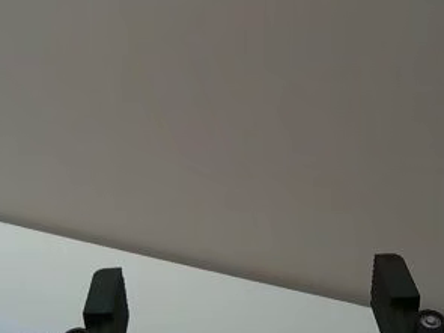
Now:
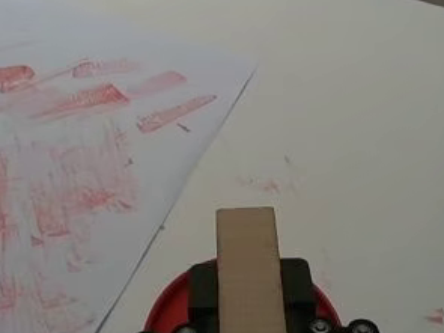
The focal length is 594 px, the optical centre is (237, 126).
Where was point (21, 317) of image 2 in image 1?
out of view
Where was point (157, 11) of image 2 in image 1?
out of view
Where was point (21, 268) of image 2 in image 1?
out of view
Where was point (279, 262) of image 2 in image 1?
out of view
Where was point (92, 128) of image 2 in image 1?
out of view
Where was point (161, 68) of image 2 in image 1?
out of view
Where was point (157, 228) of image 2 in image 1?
out of view
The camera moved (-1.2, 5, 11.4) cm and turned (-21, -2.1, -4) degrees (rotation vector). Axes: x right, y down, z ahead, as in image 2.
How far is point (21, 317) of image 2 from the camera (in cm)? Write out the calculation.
In image 1: out of view, so can't triangulate
Estimated depth ~ 19.8 cm
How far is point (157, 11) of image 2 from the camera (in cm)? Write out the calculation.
In image 1: out of view, so can't triangulate
Estimated depth ~ 33.3 cm
